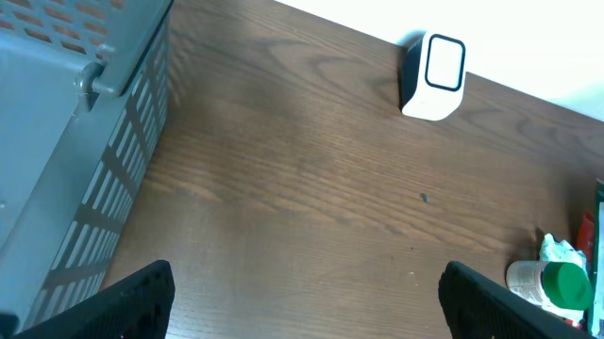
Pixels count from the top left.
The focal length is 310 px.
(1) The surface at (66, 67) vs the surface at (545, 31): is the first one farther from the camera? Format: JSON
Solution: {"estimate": false}
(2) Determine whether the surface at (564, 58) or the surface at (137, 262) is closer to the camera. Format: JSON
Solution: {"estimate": "surface at (137, 262)"}
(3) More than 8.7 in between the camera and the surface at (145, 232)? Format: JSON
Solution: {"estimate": true}
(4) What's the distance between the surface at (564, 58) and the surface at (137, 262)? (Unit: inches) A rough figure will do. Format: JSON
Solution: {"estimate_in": 30}
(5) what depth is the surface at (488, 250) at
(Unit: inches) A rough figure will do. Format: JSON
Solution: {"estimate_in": 20}
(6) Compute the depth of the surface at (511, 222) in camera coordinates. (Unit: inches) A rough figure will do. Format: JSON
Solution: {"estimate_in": 21}
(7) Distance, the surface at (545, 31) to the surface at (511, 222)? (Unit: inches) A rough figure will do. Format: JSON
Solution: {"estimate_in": 13}
